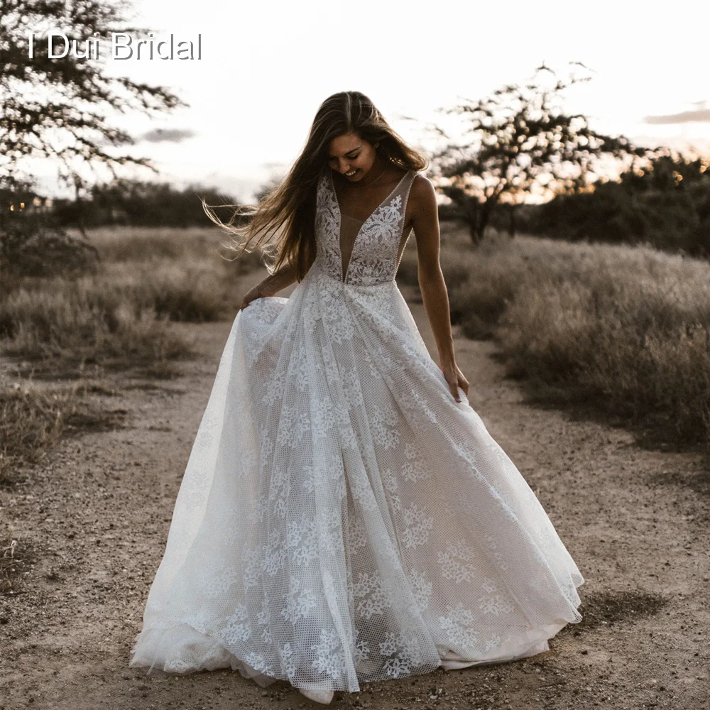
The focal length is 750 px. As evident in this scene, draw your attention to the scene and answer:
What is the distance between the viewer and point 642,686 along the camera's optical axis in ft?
8.45

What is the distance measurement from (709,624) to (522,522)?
0.96 m

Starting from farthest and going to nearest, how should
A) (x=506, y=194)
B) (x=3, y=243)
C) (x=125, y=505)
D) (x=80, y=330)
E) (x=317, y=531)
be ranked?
(x=506, y=194)
(x=3, y=243)
(x=80, y=330)
(x=125, y=505)
(x=317, y=531)

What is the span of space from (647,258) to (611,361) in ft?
19.0

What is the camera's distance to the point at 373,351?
2.71 metres

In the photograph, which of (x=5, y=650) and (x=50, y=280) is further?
(x=50, y=280)

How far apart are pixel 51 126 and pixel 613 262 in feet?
28.0

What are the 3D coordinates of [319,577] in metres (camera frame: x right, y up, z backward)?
(-0.11, -0.72, -2.42)

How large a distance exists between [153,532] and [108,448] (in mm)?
1517

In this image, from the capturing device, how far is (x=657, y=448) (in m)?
5.29

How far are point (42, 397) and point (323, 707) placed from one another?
460cm

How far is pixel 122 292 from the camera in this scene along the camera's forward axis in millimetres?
11516

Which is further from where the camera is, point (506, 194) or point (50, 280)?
point (506, 194)

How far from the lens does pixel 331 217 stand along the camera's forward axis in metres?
2.70

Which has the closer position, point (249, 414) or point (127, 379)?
point (249, 414)

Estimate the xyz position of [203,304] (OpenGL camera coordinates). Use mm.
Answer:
(-2420, 799, -11953)

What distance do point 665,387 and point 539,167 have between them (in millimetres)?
14948

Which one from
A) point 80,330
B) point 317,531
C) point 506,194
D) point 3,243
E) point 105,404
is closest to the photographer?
point 317,531

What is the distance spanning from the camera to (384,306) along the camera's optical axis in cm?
278

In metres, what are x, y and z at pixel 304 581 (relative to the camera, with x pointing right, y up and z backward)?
(-0.16, -0.73, -2.41)

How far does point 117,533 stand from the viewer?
4.03 metres

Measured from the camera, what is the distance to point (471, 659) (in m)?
2.64

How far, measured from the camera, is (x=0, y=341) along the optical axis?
8.91 metres
